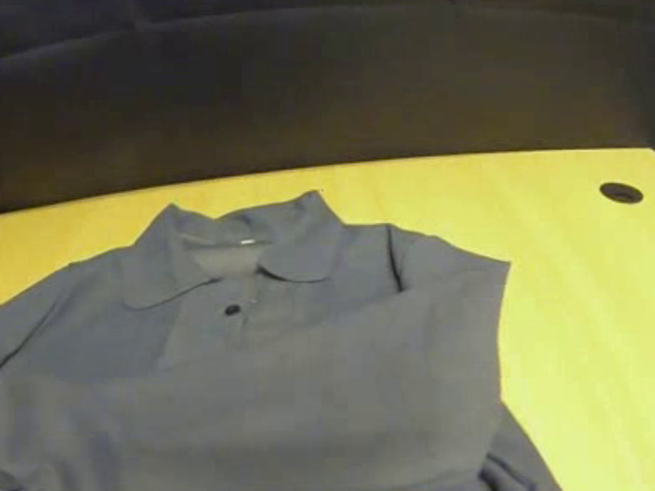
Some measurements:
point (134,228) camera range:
62.2 cm
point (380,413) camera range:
31.7 cm
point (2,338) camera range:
43.0 cm
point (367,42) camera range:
55.8 cm
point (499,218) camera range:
55.4 cm
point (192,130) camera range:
63.0 cm
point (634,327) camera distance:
38.3 cm
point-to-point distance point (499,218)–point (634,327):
21.1 cm
